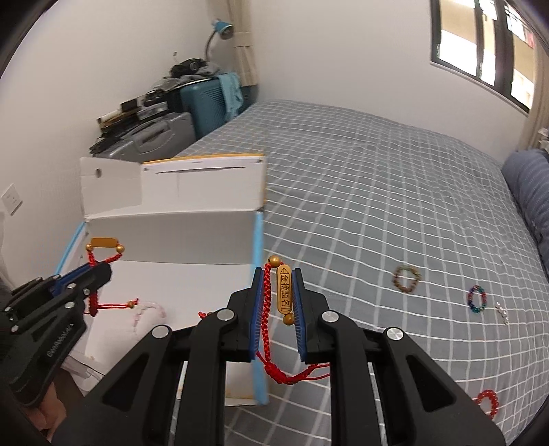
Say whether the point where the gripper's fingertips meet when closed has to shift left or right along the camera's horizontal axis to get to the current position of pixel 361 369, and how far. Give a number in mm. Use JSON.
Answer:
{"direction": "right", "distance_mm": 22}

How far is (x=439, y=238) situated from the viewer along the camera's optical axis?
399 mm

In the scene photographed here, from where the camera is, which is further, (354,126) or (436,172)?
(354,126)

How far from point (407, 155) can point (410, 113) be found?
368mm

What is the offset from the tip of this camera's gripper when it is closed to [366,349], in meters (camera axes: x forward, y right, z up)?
(-0.070, 0.029, -0.007)

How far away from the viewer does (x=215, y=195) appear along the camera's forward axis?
0.497m

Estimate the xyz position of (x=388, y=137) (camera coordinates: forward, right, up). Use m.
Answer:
(0.798, 0.485, 0.381)

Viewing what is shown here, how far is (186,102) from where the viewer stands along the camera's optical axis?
2.618 feet

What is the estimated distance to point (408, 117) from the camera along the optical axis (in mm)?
866

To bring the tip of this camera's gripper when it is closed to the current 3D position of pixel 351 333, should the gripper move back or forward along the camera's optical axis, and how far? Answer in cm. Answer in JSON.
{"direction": "back", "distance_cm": 6.6}

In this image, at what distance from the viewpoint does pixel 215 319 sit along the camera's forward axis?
6.9 cm

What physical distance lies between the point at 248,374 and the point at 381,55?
50.24 inches

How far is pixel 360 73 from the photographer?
0.834 m

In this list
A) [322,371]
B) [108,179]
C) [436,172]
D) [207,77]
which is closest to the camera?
[322,371]

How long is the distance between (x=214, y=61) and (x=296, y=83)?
21.73 inches

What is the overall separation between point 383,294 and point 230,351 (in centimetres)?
31.9

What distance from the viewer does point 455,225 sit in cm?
43.2

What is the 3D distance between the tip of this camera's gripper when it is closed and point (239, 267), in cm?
23.7

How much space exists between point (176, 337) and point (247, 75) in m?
1.236

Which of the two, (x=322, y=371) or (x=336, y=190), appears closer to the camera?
(x=322, y=371)

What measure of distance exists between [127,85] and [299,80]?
908mm

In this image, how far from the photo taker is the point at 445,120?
2.487ft

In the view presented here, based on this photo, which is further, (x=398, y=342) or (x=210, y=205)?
(x=210, y=205)

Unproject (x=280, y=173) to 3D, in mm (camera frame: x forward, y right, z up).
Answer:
(606, 1, 146)

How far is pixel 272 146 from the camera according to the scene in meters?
0.752

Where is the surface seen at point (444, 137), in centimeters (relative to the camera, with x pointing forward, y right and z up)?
(77.3, 84.4, 43.9)

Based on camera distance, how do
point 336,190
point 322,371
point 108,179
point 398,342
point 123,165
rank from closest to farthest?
point 398,342 < point 322,371 < point 108,179 < point 123,165 < point 336,190
